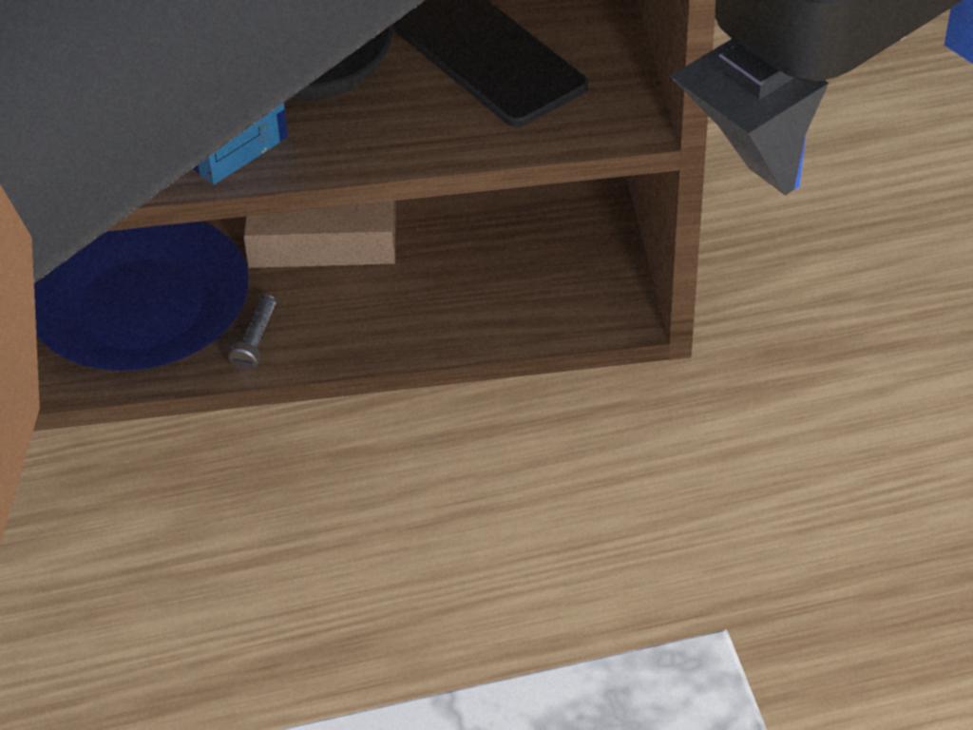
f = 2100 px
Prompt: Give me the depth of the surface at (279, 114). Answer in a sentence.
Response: The surface at (279, 114) sits about 1.44 metres away.

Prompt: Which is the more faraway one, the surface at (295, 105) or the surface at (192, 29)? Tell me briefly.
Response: Farther: the surface at (295, 105)

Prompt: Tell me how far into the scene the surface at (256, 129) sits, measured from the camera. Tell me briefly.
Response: Roughly 1.43 metres.

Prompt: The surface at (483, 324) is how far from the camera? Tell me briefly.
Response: Estimated at 1.60 metres.

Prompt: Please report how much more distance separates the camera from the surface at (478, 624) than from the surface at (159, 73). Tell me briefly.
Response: Something like 1.20 metres.

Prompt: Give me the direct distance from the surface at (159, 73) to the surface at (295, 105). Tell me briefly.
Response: About 1.26 metres apart.

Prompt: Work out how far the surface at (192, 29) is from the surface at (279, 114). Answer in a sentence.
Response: It comes to 1.21 metres.

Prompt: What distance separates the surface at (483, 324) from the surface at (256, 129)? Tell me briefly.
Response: Approximately 0.26 metres.

